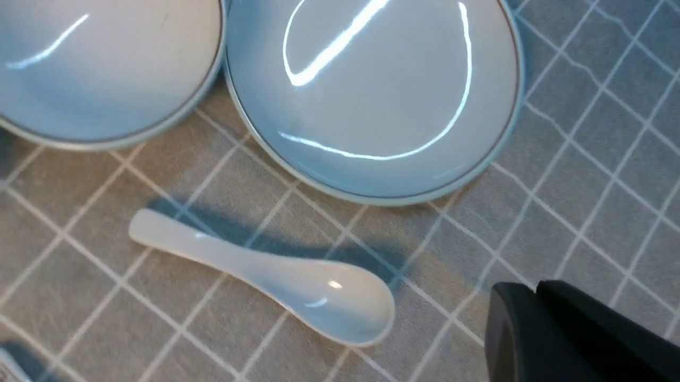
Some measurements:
Q: the point at column 390, row 202 vs the point at column 468, row 35, which is further away
A. the point at column 390, row 202 B. the point at column 468, row 35
A: B
Q: the point at column 53, row 323 further from lens than the point at column 403, row 120
A. No B. Yes
A: A
Q: ok so the point at column 509, row 305 and the point at column 121, row 23, which one is further away from the camera in this shot
A. the point at column 121, row 23 B. the point at column 509, row 305
A: A
